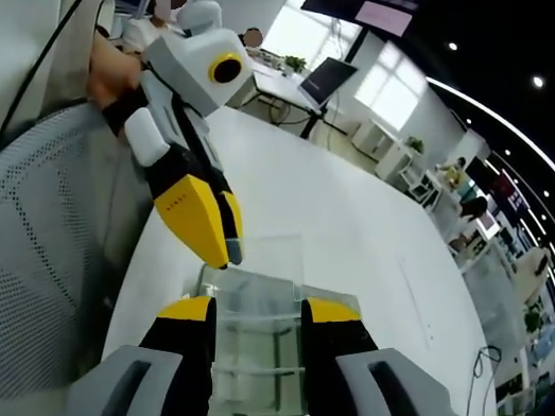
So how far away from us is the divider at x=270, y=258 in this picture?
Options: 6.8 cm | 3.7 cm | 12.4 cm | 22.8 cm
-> 12.4 cm
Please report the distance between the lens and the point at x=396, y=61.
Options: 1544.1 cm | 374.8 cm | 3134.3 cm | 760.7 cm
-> 374.8 cm
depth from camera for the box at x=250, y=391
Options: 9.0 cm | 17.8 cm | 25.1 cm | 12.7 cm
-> 17.8 cm
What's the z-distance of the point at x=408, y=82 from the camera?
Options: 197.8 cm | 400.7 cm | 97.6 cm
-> 400.7 cm
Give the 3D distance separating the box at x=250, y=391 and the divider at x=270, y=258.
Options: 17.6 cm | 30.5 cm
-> 17.6 cm
